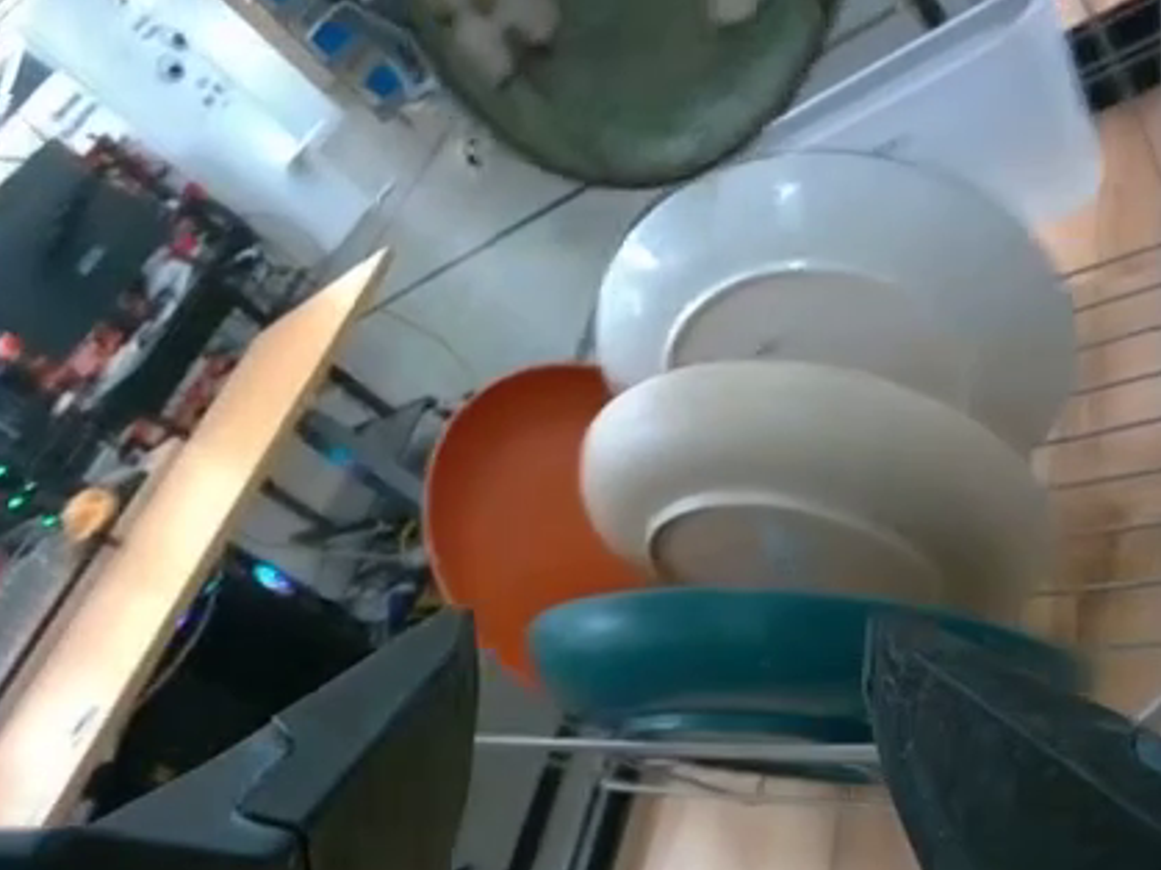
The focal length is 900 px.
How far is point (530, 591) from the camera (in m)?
0.42
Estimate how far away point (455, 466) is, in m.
0.44
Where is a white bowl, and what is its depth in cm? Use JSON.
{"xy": [780, 477], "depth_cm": 31.1}
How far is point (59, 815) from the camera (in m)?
1.43
